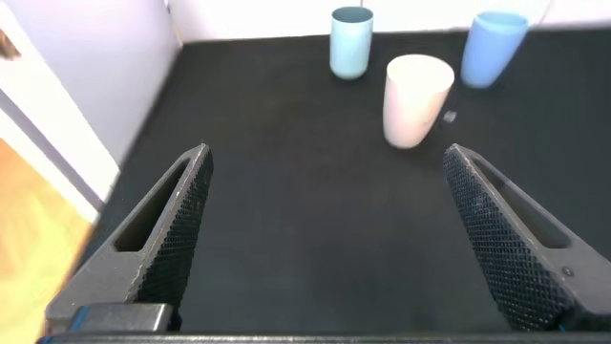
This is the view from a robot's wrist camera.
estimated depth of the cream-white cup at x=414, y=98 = 356 mm
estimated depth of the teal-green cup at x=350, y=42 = 492 mm
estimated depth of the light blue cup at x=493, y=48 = 452 mm
